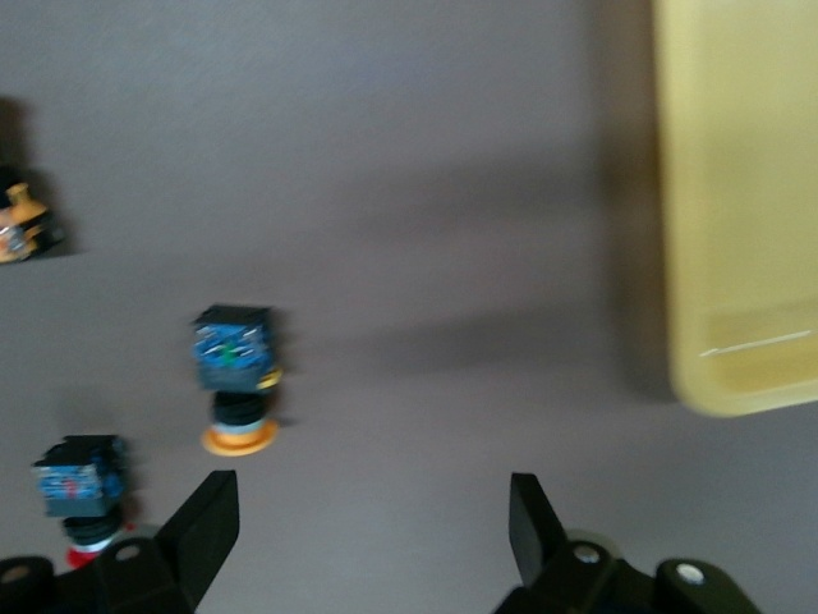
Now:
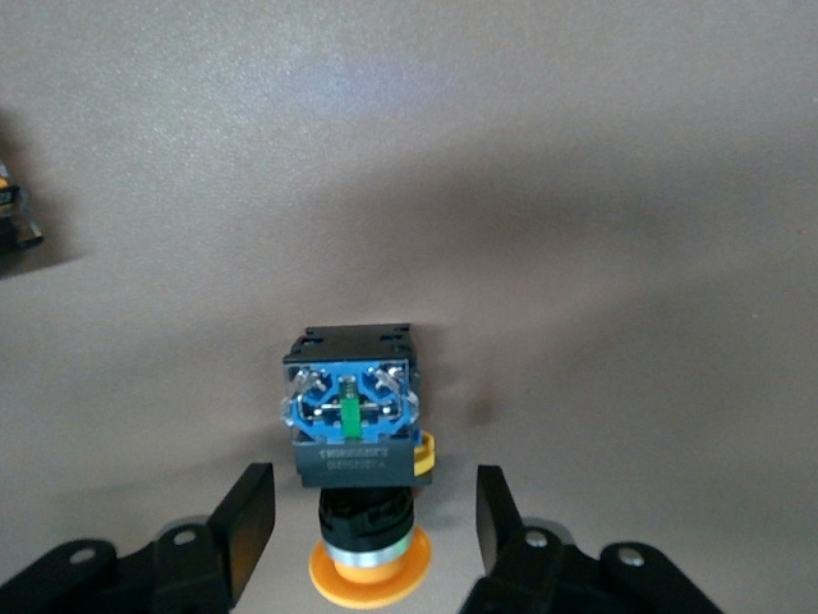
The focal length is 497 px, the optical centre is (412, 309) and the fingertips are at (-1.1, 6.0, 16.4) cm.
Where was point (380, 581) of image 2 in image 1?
[244, 443]
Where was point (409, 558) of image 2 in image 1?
[263, 433]
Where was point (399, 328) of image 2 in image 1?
[266, 307]
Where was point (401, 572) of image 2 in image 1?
[258, 440]
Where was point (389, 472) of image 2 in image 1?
[246, 384]
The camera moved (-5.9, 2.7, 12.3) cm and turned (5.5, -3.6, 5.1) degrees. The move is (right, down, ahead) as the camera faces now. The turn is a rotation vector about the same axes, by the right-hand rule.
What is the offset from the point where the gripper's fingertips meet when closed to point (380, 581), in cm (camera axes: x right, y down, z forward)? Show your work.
Same point in image 1: (244, 443)
Lens distortion: small
Corrected for the turn = (244, 443) rotated by (-5.5, 3.6, -5.1) degrees = (288, 506)
Shift in x = 288 - 380 = -92 px
Pixels from centre = 288 - 412 = -124 px
Depth = (focal length * move right - pixels from centre * move ahead) / shift = (497 * (-5.9) - (-124) * 12.3) / (-92) = (-2932.3 - (-1525.2)) / (-92) = -1407.1 / (-92) = 15.3 cm
Right of the camera = (x - centre x) * depth / focal length = (380 - 412) * 15.3 / 497 = -1.0 cm
Down from the camera = (y - centre y) * depth / focal length = (581 - 309) * 15.3 / 497 = 8.4 cm
From the fingertips = (right, down, depth) - fingertips = (-1.0, 8.4, 15.3) - (-1.1, 6.0, 16.4) = (0.1, 2.4, -1.1) cm
If I closed now, would that point be between the fingertips? no
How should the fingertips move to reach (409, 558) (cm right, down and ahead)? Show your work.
Same point in image 1: (263, 433)
Lens distortion: small
Corrected for the turn = (263, 433) rotated by (-5.5, 3.6, -5.1) degrees = (306, 494)
Shift in x = 306 - 409 = -103 px
Pixels from centre = 306 - 412 = -106 px
Depth = (focal length * move right - pixels from centre * move ahead) / shift = (497 * (-5.9) - (-106) * 12.3) / (-103) = (-2932.3 - (-1303.8)) / (-103) = -1628.5 / (-103) = 15.8 cm
Right of the camera = (x - centre x) * depth / focal length = (409 - 412) * 15.8 / 497 = -0.1 cm
Down from the camera = (y - centre y) * depth / focal length = (558 - 309) * 15.8 / 497 = 7.9 cm
From the fingertips = (right, down, depth) - fingertips = (-0.1, 7.9, 15.8) - (-1.1, 6.0, 16.4) = (1.0, 1.9, -0.6) cm
If I closed now, would that point be between the fingertips? no
